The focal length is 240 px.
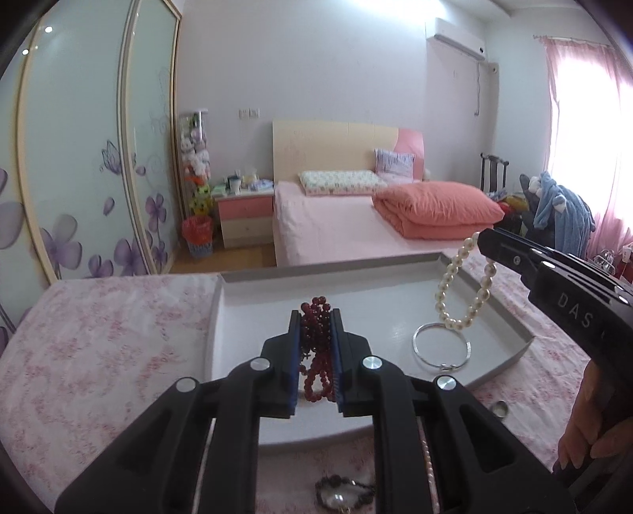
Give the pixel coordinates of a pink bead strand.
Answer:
[429,467]

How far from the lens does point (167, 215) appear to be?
163.8 centimetres

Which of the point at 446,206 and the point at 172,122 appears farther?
the point at 172,122

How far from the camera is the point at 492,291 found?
304mm

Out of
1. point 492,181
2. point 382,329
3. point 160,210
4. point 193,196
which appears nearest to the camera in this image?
point 382,329

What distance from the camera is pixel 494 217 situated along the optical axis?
112.3cm

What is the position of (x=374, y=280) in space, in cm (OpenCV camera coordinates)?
(8.0, 3.1, 32.5)

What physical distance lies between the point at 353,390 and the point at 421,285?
288 millimetres

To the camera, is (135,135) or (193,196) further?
(193,196)

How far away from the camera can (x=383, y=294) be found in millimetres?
303

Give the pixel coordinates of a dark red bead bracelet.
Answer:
[315,344]

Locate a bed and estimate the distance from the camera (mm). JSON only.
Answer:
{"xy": [336, 225], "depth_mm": 1281}

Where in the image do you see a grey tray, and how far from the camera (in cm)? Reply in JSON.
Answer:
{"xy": [245, 316], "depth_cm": 26.2}

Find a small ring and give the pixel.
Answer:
(501, 408)

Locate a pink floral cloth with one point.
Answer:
[99, 336]

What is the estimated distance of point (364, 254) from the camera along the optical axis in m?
1.042

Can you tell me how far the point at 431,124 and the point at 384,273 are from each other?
2.509m

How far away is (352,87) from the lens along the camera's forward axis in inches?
70.22

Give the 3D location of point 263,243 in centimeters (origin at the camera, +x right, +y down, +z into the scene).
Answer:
(-43.0, -11.9, 197.3)

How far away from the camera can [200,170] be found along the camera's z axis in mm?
1712

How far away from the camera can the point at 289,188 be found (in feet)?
6.124

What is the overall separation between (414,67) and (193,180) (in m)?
2.374

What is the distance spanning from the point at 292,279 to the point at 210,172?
2004 millimetres
